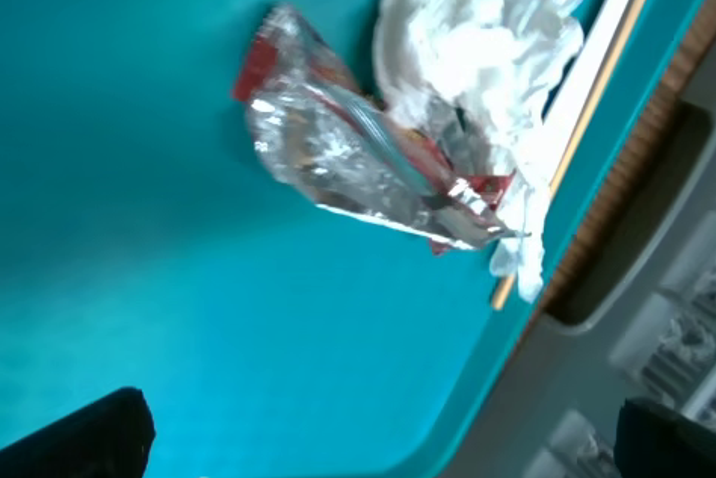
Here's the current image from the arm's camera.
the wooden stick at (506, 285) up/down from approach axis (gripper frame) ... down 7.4 centimetres
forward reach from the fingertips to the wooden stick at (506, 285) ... 17.2 centimetres
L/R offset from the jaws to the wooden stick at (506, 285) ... right 6.9 centimetres
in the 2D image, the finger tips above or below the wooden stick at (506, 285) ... below
